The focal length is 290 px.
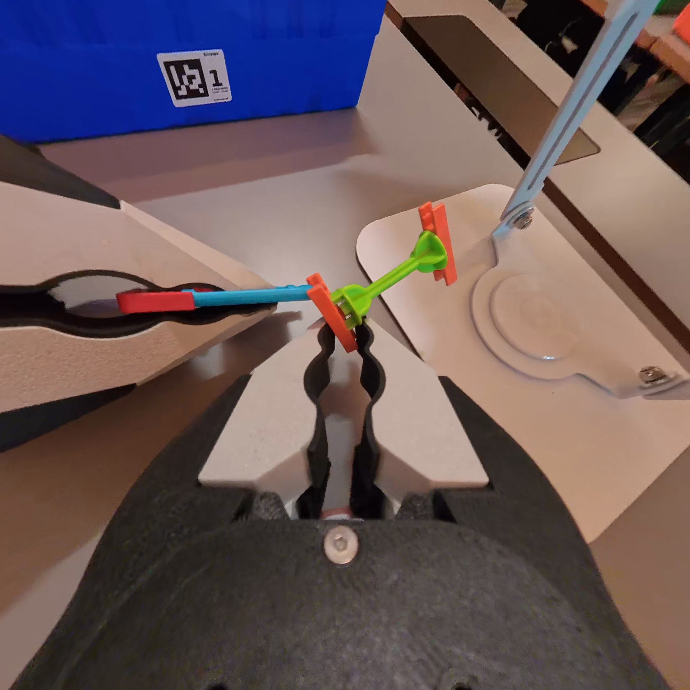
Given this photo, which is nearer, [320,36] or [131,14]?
[131,14]

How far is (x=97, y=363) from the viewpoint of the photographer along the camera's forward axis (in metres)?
0.09

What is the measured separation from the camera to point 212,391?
0.15 meters

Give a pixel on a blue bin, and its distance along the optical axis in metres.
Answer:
(187, 56), 0.181 metres

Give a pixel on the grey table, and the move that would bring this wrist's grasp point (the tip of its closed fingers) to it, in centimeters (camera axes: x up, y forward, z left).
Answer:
[261, 187], offset (10.0, 5.8, 6.1)

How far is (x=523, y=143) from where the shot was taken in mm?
280

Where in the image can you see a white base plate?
(541,336)

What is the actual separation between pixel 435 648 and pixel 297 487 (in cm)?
4.1

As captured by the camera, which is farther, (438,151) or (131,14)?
(438,151)

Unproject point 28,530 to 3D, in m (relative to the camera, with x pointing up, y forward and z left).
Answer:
(-0.078, 0.121, 0.133)

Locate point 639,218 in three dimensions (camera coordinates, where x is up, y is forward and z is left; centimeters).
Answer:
(11.6, 26.5, -27.0)

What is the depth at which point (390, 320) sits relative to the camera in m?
0.19

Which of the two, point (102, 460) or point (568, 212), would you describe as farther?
point (568, 212)

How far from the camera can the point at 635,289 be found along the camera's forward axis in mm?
231

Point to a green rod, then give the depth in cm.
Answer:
(392,272), 12.4 cm

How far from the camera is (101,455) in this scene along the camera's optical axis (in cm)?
13.5

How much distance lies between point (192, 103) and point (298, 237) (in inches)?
4.89

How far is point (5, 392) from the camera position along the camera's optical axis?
81 mm

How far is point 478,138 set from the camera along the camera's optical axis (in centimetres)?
27.2

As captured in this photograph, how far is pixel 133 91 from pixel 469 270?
251 millimetres

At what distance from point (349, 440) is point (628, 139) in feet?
1.44

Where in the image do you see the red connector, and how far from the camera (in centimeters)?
[155,302], 9.7 centimeters
